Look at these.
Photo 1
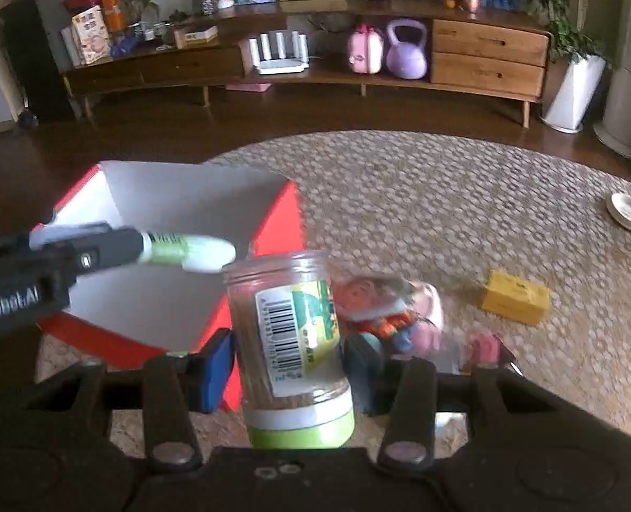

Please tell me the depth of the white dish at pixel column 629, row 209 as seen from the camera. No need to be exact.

457 millimeters

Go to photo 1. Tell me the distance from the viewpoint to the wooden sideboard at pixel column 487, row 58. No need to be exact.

1349 millimeters

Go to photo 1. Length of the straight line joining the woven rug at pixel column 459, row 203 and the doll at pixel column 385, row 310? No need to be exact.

225 millimeters

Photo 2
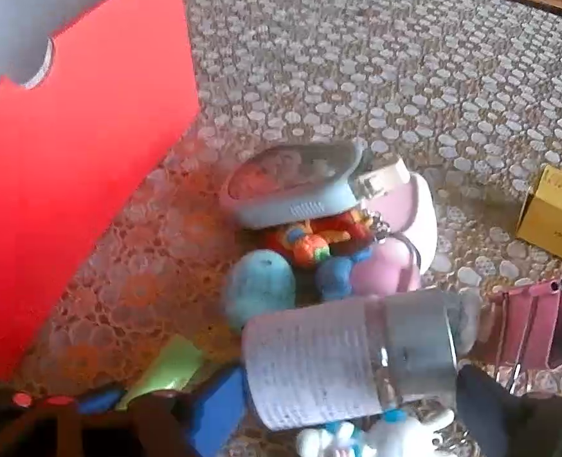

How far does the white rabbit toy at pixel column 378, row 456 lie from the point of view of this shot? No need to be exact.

149 millimeters

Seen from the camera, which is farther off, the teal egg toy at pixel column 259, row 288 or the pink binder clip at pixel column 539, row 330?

The teal egg toy

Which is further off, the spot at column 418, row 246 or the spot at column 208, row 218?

The spot at column 208, row 218

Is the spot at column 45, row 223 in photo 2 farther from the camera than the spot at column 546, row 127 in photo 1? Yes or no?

No

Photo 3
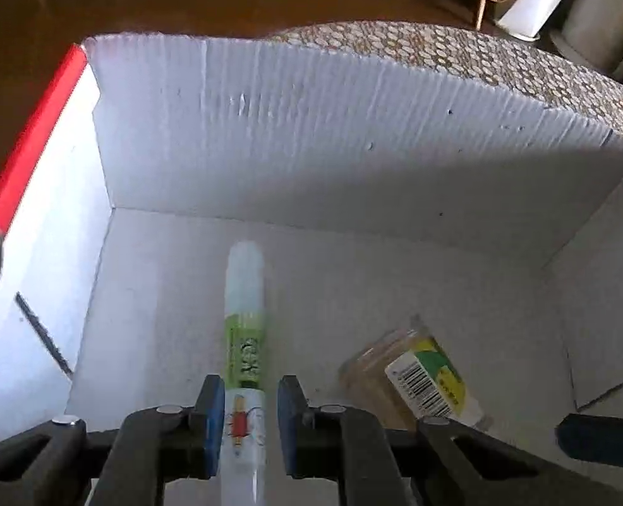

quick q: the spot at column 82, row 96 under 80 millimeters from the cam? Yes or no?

No

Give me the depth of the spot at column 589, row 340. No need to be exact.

228 millimeters

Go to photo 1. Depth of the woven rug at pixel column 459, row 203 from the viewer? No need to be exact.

497 millimeters

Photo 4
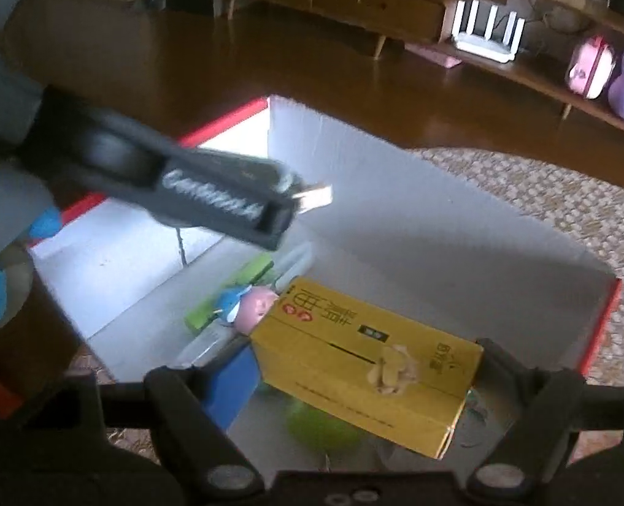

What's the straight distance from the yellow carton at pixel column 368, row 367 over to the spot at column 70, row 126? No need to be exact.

97 millimeters

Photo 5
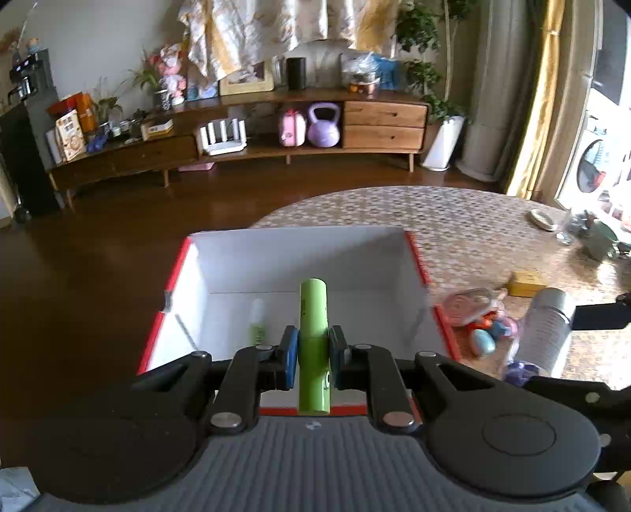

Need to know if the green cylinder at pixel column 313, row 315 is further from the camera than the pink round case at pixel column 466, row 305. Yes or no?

No

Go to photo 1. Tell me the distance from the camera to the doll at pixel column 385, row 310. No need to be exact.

352 millimeters

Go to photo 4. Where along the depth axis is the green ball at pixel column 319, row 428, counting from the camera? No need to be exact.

230 millimeters

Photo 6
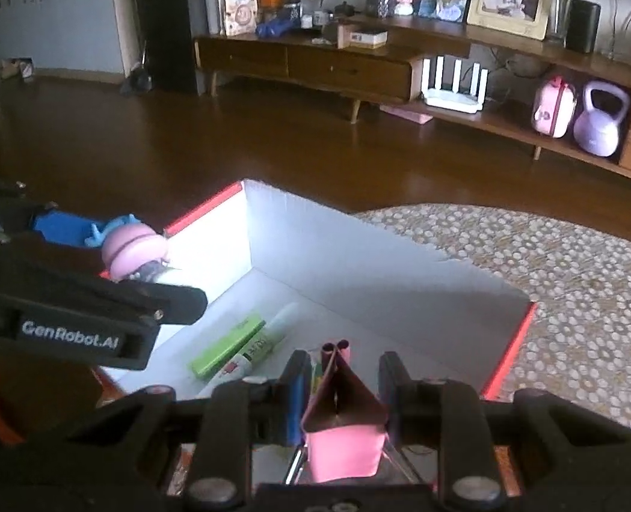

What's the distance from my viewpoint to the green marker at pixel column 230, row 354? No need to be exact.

370 millimeters

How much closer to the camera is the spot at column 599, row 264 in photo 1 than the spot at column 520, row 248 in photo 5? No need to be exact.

84 millimeters

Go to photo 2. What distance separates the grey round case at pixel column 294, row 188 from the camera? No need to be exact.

204 millimeters

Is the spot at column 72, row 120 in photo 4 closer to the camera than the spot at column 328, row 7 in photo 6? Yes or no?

Yes

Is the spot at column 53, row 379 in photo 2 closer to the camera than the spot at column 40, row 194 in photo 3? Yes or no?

No

